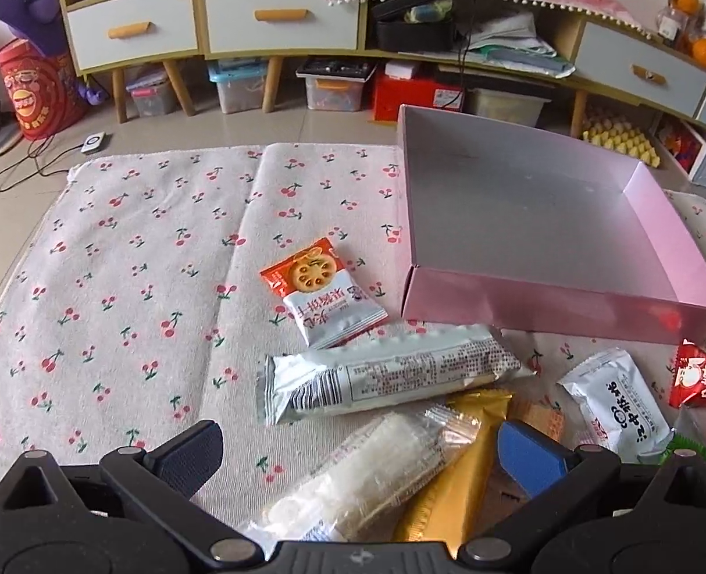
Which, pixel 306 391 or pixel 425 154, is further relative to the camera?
pixel 425 154

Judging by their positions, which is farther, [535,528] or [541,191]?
[541,191]

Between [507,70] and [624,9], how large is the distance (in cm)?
41.2

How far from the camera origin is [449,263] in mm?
291

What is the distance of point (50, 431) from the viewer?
196 mm

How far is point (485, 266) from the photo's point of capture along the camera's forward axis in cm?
29.2

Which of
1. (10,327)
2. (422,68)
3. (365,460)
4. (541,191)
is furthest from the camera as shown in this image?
(422,68)

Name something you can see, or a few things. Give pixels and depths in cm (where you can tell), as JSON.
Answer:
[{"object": "silver bar", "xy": [393, 378], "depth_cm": 20.1}, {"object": "clear rice-cracker pack", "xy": [364, 474]}]

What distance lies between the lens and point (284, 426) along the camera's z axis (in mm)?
211

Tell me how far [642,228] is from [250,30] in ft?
3.046

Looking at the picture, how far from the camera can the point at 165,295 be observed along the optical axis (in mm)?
263

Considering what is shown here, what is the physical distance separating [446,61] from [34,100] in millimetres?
1191

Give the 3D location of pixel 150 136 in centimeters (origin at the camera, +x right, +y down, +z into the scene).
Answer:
(-53.6, -40.9, 102.0)

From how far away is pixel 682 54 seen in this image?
0.800m

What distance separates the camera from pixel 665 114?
1.167 m

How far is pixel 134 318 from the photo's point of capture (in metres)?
0.251

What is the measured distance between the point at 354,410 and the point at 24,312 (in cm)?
24.7

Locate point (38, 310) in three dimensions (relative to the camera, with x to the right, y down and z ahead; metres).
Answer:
(-0.224, 0.012, 0.249)
